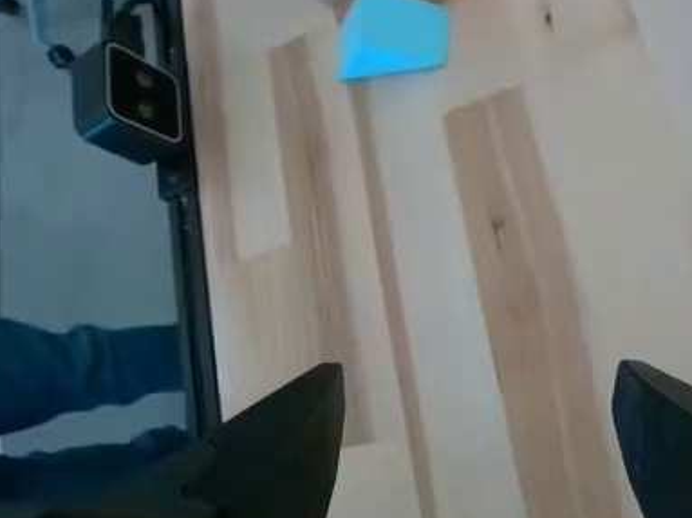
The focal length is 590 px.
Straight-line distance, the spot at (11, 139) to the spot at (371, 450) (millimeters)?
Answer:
I get 2053 millimeters.
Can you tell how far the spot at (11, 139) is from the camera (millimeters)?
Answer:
That's 1970 millimeters.
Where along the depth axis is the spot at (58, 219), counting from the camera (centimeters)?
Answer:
Roughly 177.9 centimeters.
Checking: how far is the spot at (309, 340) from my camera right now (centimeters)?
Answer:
Somewhere near 27.8 centimeters.
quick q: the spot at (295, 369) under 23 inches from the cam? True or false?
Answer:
True
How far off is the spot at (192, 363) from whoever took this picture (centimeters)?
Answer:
Roughly 30.8 centimeters.
